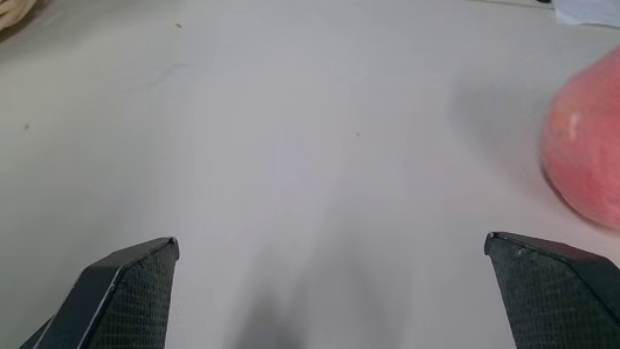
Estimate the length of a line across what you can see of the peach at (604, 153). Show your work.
Actual size ≈ 6.2 cm
Edge pixels: (604, 55), (604, 226)
Apparent size = 226 - 55 = 171 px
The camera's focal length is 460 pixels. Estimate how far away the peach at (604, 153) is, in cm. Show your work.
Distance from the camera = focal length × actual size / apparent size = 460 × 6.2 / 171 = 16.7 cm
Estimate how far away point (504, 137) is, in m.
0.206
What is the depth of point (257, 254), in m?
0.157
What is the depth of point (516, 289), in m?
0.091
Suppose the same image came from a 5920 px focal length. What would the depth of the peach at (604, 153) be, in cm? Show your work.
Distance from the camera = focal length × actual size / apparent size = 5920 × 6.2 / 171 = 214.6 cm
